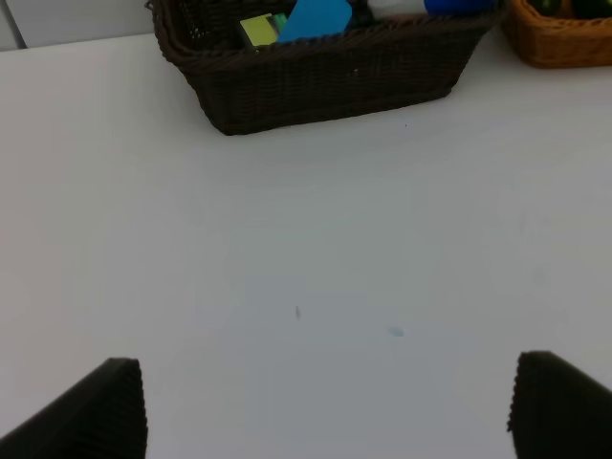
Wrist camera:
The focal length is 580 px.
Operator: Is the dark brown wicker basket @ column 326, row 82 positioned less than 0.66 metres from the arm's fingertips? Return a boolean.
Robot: true
